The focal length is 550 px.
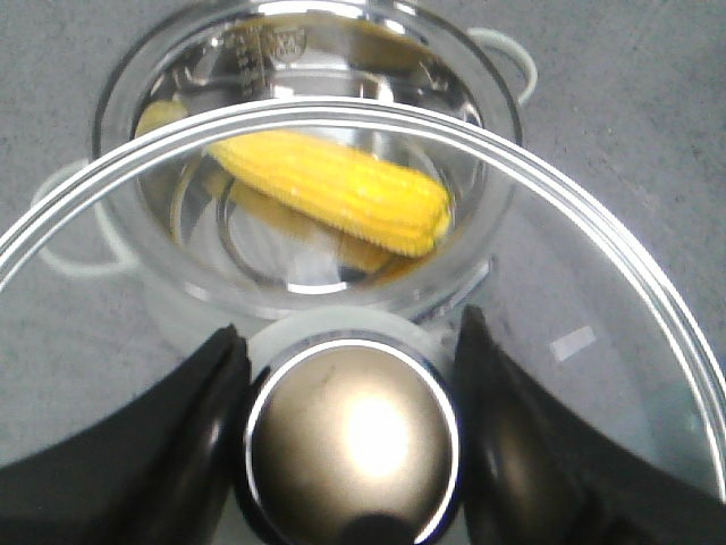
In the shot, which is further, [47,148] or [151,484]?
[47,148]

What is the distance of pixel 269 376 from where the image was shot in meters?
0.103

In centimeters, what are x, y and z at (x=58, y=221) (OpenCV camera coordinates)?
(-8.2, -0.7, 15.1)

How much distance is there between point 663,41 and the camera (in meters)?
0.592

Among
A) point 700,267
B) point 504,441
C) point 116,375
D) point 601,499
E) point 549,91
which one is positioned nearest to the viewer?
point 601,499

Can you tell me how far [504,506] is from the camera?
8.8cm

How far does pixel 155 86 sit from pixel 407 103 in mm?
168

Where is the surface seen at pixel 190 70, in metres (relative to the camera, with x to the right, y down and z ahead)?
(-0.111, -0.112, 0.356)

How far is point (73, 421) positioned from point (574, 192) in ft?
1.083

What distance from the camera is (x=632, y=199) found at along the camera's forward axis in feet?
1.559

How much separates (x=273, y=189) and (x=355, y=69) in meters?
0.112

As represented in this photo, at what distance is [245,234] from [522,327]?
0.692 feet

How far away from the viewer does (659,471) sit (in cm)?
7.3

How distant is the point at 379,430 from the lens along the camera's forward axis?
0.326 feet

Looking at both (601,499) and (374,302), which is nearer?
(601,499)

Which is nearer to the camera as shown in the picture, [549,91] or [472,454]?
[472,454]

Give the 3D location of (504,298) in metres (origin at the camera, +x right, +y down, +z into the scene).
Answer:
(0.105, 0.038, 0.417)

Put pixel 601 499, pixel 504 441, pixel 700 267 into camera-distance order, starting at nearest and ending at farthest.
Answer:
pixel 601 499 < pixel 504 441 < pixel 700 267

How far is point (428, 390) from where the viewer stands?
10.3 centimetres

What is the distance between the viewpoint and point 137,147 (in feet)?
0.509

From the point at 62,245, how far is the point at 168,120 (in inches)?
5.62

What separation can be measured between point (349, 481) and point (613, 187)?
45.1cm

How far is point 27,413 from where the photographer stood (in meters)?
0.352
